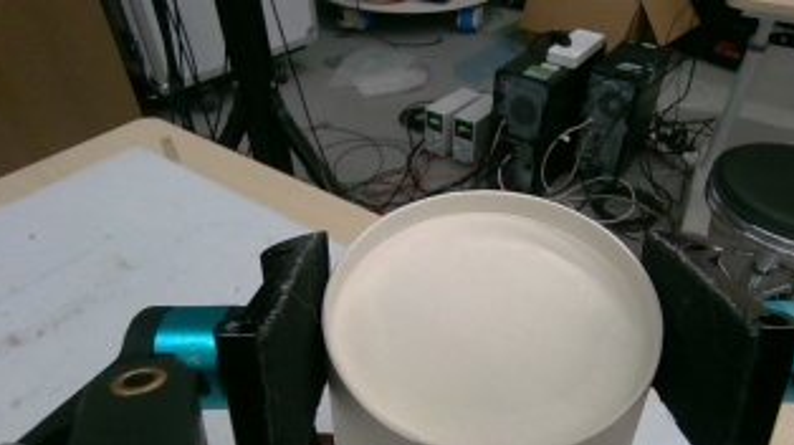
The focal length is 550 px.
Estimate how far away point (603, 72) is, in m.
1.56
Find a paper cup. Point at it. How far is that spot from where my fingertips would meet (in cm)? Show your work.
Where the fingertips would meet: pixel (482, 334), depth ≈ 11.2 cm
Paper cup: pixel (494, 327), depth ≈ 9.1 cm
Forward = object depth − fingertip depth = 9.1 − 11.2 = -2.1 cm
Right of the fingertips ≈ 0.0 cm
Down from the fingertips ≈ -0.2 cm
Total distance = √(forward² + right² + down²) = √((-2.1)² + 0.0² + (-0.2)²) = 2.1 cm
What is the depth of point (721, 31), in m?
2.41
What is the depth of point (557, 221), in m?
0.10
